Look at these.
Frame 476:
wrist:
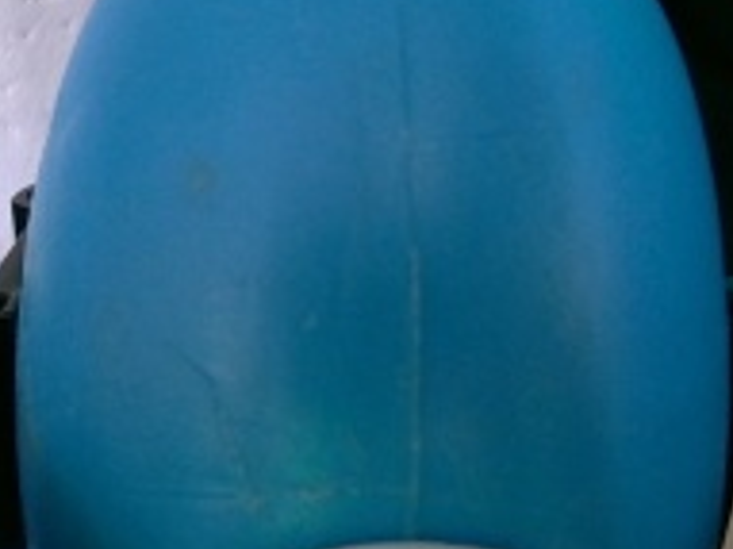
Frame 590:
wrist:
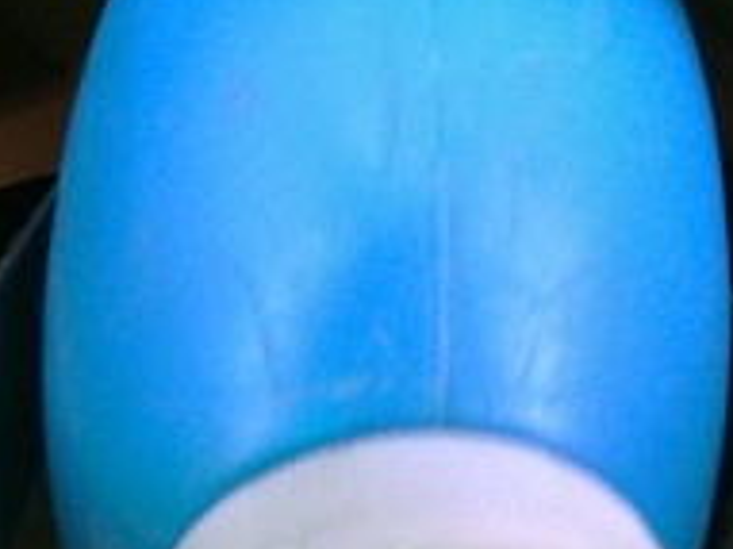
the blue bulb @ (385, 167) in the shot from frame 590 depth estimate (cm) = 6.3
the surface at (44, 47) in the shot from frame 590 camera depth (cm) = 19.7
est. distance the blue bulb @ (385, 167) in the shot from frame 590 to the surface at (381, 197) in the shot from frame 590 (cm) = 0.2
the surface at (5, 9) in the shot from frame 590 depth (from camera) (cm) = 19.1
